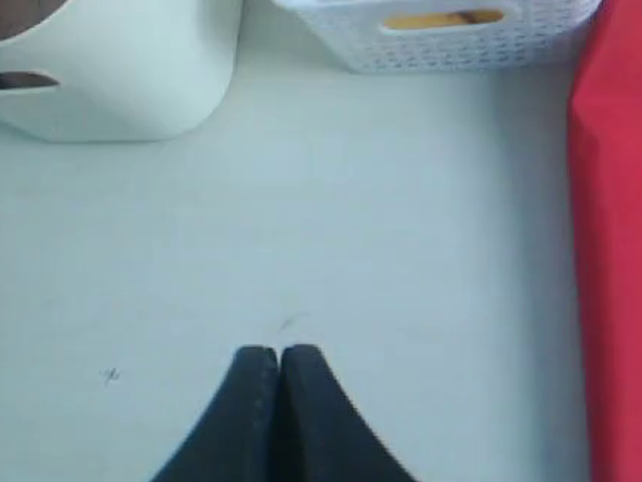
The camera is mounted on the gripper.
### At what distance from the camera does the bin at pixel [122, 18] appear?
31.9 centimetres or so.

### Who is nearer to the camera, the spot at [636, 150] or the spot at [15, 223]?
The spot at [636, 150] is closer to the camera.

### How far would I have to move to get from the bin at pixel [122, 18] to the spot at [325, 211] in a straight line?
Roughly 14.2 centimetres.

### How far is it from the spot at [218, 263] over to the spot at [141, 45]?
Looks like 12.6 centimetres.

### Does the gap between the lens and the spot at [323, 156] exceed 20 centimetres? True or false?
True

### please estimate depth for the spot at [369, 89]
That's 39.7 centimetres.

